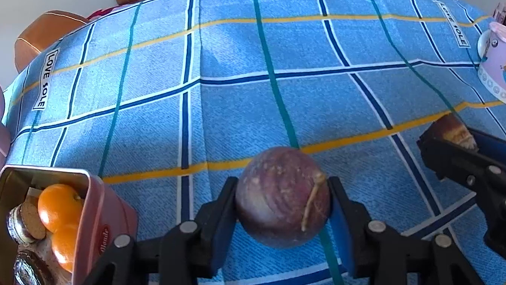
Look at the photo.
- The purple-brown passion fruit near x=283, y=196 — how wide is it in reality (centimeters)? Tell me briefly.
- The span of the purple-brown passion fruit near x=283, y=196 from edge to edge is 4.1 cm.
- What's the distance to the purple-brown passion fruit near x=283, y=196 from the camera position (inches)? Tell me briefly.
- The depth of the purple-brown passion fruit near x=283, y=196 is 3.4 in.
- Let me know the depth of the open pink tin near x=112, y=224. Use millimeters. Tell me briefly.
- The distance from the camera to the open pink tin near x=112, y=224 is 87 mm.
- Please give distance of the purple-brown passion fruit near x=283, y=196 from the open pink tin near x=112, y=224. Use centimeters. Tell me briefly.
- Straight-line distance, the purple-brown passion fruit near x=283, y=196 to the open pink tin near x=112, y=224: 9.2 cm.
